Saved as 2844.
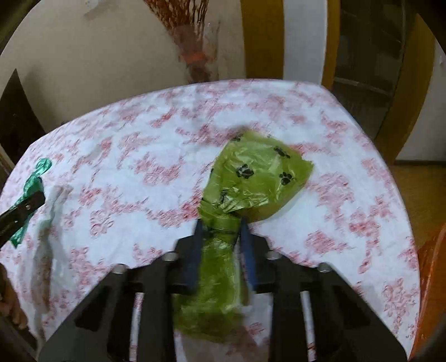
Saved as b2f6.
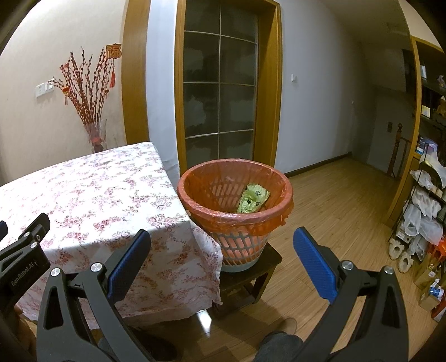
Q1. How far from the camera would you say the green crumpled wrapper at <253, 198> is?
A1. 514 mm

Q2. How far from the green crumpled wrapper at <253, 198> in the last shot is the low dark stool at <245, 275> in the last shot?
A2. 249 mm

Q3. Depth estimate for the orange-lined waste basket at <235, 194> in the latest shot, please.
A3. 572 mm

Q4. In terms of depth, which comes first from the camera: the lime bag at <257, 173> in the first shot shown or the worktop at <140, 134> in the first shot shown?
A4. the lime bag

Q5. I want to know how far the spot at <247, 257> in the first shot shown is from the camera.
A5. 85 mm

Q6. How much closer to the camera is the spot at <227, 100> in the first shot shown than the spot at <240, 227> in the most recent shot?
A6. 60 mm

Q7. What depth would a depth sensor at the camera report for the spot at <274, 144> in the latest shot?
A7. 1678 mm

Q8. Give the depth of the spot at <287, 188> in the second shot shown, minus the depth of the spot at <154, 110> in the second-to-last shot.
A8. 127 mm

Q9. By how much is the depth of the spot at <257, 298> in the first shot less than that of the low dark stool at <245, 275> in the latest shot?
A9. 388 mm

